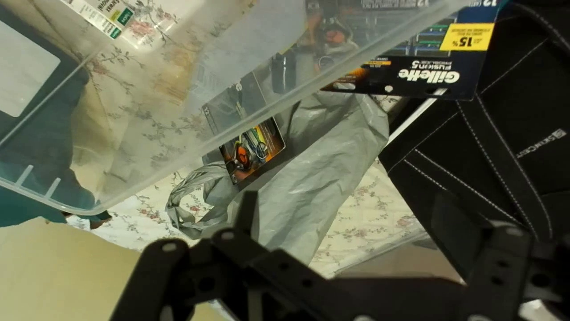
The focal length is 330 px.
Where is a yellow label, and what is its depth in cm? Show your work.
Pixel: (468, 36)
Endpoints: (466, 23), (466, 50)
Span in pixels = 50 - 23 = 27 px
True span ≈ 2.8 cm
Depth = focal length · true span / span in pixels = 330 · 2.8 / 27 = 34.2 cm
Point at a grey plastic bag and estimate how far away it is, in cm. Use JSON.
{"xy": [335, 127], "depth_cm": 42.1}
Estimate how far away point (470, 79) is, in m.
0.38
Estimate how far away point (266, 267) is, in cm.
9.0
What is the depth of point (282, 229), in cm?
38.8
